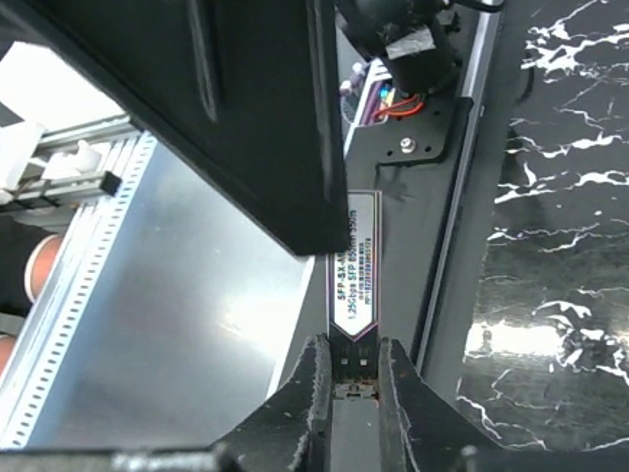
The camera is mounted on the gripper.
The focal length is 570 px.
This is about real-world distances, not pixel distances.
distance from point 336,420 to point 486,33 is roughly 38.8 cm
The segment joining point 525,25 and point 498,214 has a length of 20.4 cm.
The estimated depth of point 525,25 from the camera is 52.9 cm.
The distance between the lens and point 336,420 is 43.7 cm.
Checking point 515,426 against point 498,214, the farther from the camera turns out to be point 498,214.
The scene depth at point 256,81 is 11.4 cm.
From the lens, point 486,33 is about 54.8 cm away.
